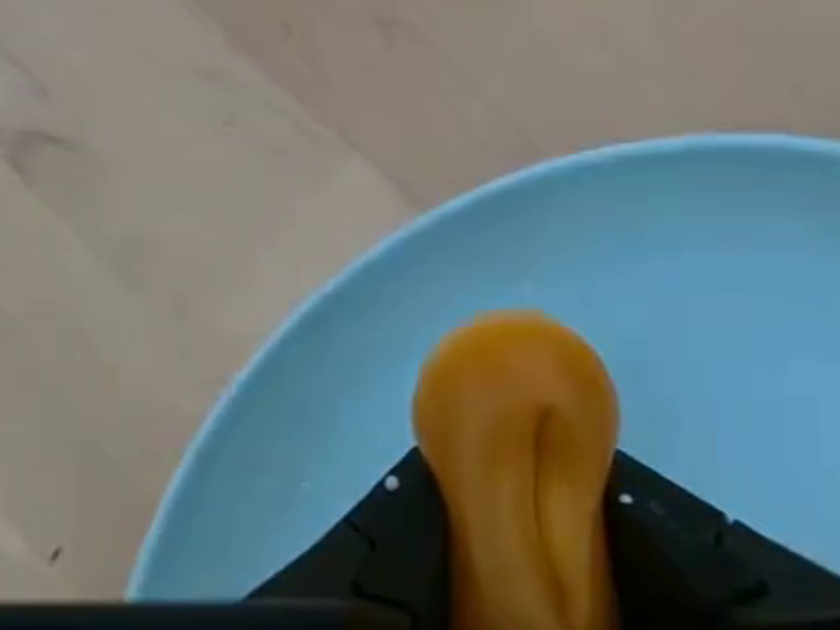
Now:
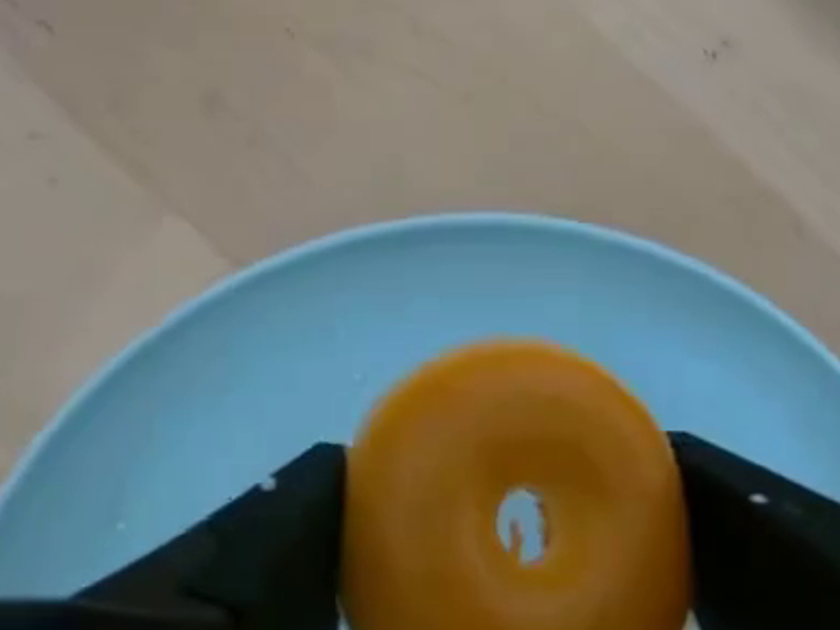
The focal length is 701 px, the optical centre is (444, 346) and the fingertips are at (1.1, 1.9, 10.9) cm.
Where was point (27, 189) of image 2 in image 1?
[203, 131]
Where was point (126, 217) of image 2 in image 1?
[304, 158]
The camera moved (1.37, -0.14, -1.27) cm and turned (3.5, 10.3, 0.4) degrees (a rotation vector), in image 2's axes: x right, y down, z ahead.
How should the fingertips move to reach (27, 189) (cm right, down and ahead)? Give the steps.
In image 1: (203, 131)
Lens distortion: small, but there's too little parallax to triangulate reliably
Depth by eye ~ 13.8 cm
Right of the camera = (x - centre x) * depth / focal length = (27 - 444) * 13.8 / 701 = -8.2 cm
Down from the camera = (y - centre y) * depth / focal length = (189 - 346) * 13.8 / 701 = -3.1 cm
Offset = (right, down, depth) - fingertips = (-8.2, -3.1, 13.8) - (1.1, 1.9, 10.9) = (-9.3, -5.0, 2.9) cm
Is that point where the fingertips would close? no
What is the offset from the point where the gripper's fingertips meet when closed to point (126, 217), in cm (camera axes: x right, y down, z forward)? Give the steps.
In image 1: (304, 158)
Lens distortion: small
Corrected for the turn = (304, 158) rotated by (-3.5, -10.3, -0.4) degrees = (168, 196)
Shift in x = 168 - 126 = 42 px
Pixels from centre = 168 - 444 = -276 px
Depth = (focal length * move right - pixels from centre * move ahead) / shift = (701 * 1.37 - (-276) * (-1.27)) / 42 = (960.37 - 350.52) / 42 = 609.85 / 42 = 14.5 cm
Right of the camera = (x - centre x) * depth / focal length = (126 - 444) * 14.5 / 701 = -6.6 cm
Down from the camera = (y - centre y) * depth / focal length = (217 - 346) * 14.5 / 701 = -2.7 cm
Offset = (right, down, depth) - fingertips = (-6.6, -2.7, 14.5) - (1.1, 1.9, 10.9) = (-7.7, -4.6, 3.6) cm
Is that point where the fingertips would close? no
